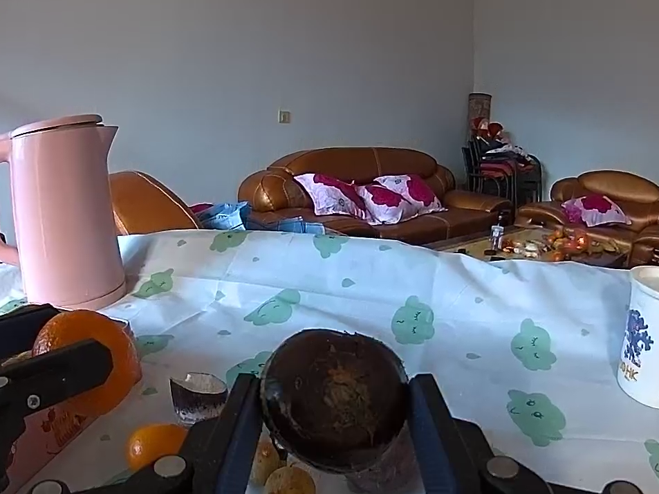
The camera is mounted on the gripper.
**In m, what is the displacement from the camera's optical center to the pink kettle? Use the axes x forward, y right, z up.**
(0.421, -0.303, 0.019)

